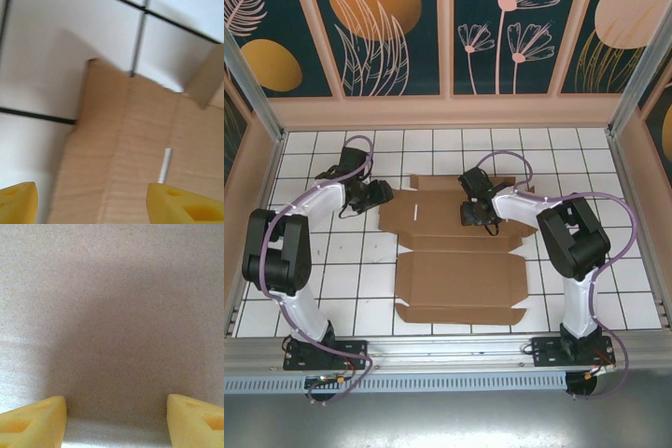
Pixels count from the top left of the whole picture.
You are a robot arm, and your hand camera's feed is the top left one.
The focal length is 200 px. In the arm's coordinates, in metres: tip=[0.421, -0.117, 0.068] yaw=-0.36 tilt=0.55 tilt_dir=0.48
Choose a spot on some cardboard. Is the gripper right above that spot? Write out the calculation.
Cardboard: pixel (141, 148)
Spot straight below the gripper: (60, 161)
Gap right in the image ≈ 0.070 m
Gap up in the image ≈ 0.004 m
Image right, in the arm's axes = (cos(yaw), sin(yaw)) = (cos(-0.36), sin(-0.36)) = (0.936, -0.352)
Image up, in the arm's axes = (-sin(yaw), cos(yaw)) = (0.352, 0.936)
Move = gap right × image right + gap up × image up = 0.070 × (0.936, -0.352) + 0.004 × (0.352, 0.936) = (0.067, -0.021) m
Goal = tip + move = (0.421, -0.117) + (0.067, -0.021) = (0.488, -0.138) m
Distance to move = √(0.067² + (-0.021)²) = 0.070 m
Lined up (within 0.02 m)? 0.070 ≥ 0.02, so no
